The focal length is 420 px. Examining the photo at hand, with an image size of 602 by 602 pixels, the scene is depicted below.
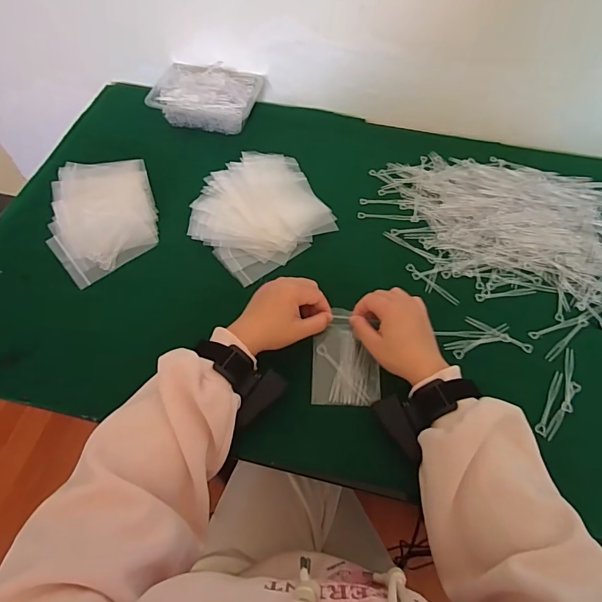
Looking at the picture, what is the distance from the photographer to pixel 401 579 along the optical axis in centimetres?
35.0

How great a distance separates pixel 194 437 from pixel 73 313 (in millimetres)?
259

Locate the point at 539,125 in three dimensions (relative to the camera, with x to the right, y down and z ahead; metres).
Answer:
(0.402, -0.297, 0.708)

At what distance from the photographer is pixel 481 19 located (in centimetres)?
64.5

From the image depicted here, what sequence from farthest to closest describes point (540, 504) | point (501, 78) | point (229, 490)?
point (501, 78) → point (229, 490) → point (540, 504)

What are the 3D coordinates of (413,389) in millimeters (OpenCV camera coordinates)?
(119, 94, 443)

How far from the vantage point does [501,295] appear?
0.56 metres

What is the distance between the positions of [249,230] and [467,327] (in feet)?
1.05

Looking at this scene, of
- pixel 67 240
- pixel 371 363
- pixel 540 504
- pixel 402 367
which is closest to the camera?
pixel 540 504

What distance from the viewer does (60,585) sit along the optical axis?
0.29 metres

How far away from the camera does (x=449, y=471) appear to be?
1.291ft

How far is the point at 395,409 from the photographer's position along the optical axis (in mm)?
448

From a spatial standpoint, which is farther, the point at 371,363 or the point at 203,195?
the point at 203,195

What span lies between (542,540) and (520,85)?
2.187 ft

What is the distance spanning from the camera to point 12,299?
542 millimetres

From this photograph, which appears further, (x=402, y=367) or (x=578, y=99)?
(x=578, y=99)

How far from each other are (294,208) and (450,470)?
0.41 metres

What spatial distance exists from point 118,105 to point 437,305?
680 mm

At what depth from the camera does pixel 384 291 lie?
1.635 feet

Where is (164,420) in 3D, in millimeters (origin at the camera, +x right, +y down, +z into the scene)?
(-135, 118, 413)

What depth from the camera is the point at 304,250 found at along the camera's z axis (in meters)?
0.60

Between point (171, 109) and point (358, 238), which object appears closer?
point (358, 238)

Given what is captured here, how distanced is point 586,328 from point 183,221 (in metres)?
0.56
